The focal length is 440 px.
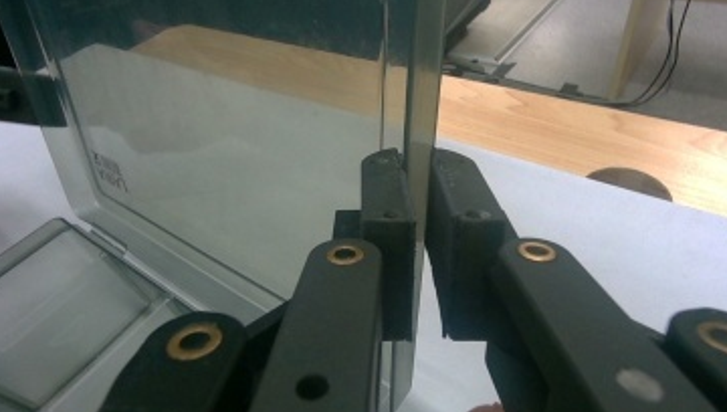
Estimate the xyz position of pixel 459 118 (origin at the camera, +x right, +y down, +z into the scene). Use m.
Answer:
(0.074, -0.068, 0.333)

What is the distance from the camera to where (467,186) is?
85mm

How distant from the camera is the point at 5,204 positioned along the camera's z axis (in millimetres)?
313

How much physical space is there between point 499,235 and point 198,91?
0.125 meters

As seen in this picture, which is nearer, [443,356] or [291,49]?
[291,49]

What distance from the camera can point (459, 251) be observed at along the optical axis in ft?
0.247

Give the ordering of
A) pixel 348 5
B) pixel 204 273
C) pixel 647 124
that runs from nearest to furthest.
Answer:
pixel 348 5 < pixel 204 273 < pixel 647 124

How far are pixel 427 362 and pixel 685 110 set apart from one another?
1.503 metres

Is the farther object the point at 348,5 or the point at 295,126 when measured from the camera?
the point at 295,126

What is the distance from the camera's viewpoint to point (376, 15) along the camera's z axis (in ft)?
0.317

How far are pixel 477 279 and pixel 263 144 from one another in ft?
0.303

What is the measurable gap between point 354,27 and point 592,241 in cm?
16.9

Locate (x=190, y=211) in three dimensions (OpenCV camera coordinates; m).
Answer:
(-0.073, 0.002, 0.190)

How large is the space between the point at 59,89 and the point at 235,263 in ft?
0.394

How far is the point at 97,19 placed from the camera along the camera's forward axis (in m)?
0.173

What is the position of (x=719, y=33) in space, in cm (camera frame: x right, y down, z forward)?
(130.2, -63.1, 152.1)

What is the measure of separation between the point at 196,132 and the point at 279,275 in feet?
0.206

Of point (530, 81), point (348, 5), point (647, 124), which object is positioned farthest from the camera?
point (530, 81)

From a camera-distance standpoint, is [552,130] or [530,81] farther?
[530,81]

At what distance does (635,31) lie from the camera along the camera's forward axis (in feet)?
4.118

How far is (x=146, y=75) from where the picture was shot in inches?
6.78

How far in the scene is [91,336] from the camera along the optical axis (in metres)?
0.197

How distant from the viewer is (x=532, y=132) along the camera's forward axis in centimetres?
30.8
